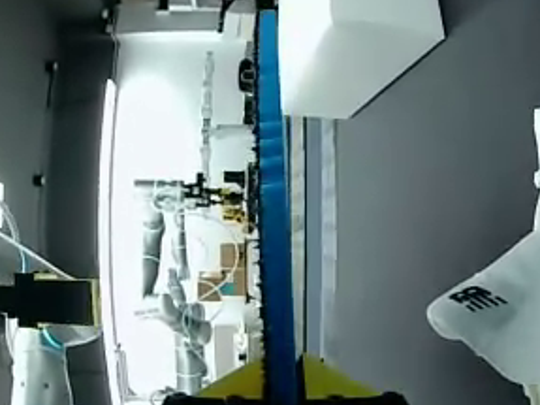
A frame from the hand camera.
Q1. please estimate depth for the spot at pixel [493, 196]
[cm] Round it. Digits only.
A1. 33

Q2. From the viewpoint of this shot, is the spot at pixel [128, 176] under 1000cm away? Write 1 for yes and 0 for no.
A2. 1

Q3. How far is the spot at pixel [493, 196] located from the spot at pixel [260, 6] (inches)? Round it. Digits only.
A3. 140

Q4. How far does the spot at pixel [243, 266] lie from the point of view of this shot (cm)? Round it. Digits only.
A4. 449

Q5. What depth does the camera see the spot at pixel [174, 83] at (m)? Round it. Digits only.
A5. 4.61

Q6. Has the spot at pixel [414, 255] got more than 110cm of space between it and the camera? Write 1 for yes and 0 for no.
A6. 0

